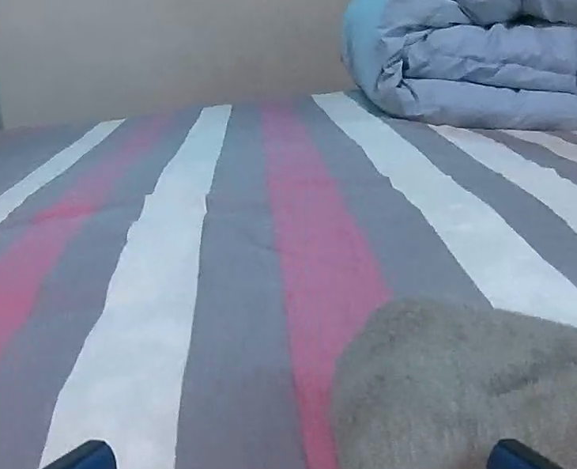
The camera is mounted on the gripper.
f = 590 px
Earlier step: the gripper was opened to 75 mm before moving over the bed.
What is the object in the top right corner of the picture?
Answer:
A folded duvet.
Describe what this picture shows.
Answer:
A bed with a grey, white and pink striped sheet has a folded pale blue duvet at the back right and a fuzzy grey fabric item at the front right, with two dark blue gripper tips at the bottom edge.
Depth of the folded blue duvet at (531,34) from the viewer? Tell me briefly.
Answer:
I'd say 73.5 cm.
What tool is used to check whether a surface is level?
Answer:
A spirit level.
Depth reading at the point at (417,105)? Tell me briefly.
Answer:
It's 74.0 cm away.
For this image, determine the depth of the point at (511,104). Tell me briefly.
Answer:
Close to 72.6 cm.
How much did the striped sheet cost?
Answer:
Can't tell from the photo.
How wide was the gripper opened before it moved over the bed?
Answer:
It was opened to 75 mm.
